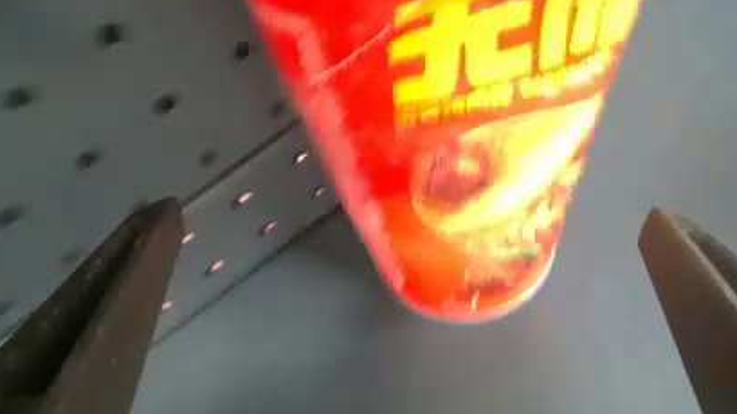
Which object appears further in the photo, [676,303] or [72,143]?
[72,143]

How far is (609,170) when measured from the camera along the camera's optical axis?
8.88 inches

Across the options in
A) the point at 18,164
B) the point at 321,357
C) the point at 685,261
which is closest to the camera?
the point at 685,261

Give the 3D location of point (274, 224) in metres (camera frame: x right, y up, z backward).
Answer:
(-0.034, -0.007, -0.218)

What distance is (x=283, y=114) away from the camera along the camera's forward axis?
0.183m

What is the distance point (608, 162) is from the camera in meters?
0.227

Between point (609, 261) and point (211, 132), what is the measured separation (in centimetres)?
14.2

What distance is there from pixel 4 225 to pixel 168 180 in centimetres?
4.4

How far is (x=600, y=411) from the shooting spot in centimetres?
18.6

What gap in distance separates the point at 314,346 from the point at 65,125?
0.114m

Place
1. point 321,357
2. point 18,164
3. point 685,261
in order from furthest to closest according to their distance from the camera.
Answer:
point 321,357 > point 18,164 > point 685,261

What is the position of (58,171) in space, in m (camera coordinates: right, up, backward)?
(-0.078, 0.009, -0.149)

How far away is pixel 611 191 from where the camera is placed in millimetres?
221

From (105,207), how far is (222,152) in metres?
0.037

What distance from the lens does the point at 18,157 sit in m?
0.140

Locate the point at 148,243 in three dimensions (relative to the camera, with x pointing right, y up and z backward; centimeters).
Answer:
(-4.1, -0.7, -11.0)

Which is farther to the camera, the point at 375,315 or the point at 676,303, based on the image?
the point at 375,315

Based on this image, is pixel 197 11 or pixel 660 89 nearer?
pixel 197 11

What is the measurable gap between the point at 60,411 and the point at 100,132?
90 millimetres

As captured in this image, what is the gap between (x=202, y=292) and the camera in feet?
0.714

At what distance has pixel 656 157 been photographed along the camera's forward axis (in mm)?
224

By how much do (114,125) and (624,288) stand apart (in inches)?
6.67

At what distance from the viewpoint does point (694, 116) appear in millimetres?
230
